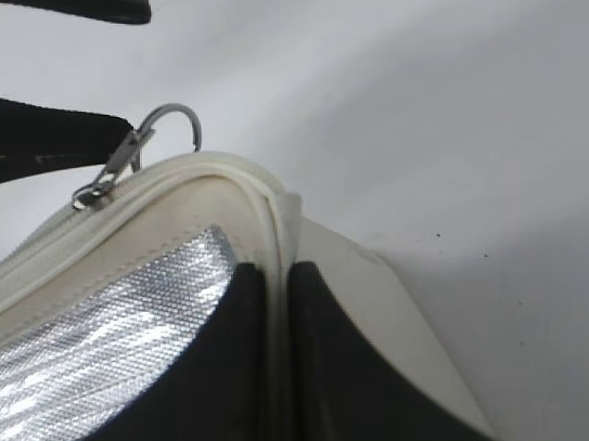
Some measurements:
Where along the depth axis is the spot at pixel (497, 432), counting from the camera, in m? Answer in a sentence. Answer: Seen from the camera, the spot at pixel (497, 432) lies at a depth of 0.219 m.
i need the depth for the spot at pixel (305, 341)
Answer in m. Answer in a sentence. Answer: The range from the camera to the spot at pixel (305, 341) is 0.087 m.
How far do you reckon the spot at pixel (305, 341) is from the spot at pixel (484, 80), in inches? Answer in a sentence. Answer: The vector from the spot at pixel (305, 341) to the spot at pixel (484, 80) has a length of 8.5 in.
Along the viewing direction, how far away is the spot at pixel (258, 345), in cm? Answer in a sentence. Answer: The estimated depth of the spot at pixel (258, 345) from the camera is 9.1 cm.
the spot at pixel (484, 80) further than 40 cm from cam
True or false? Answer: false
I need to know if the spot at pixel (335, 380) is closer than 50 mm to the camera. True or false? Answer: false
